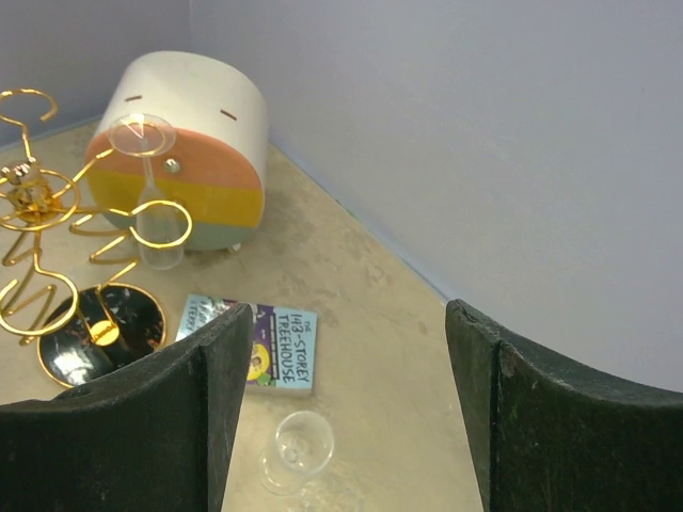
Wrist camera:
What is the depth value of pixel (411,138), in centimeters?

Approximately 66.4 centimeters.

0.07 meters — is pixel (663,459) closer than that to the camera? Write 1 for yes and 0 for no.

1

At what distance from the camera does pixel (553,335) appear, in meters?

Maybe 0.676 meters.

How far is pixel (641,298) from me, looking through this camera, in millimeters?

The camera is 550 millimeters from pixel (641,298).

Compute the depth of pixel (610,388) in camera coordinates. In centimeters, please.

It's about 6.9 centimeters away.

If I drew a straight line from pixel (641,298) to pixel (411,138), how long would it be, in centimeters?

roughly 39.6 centimeters

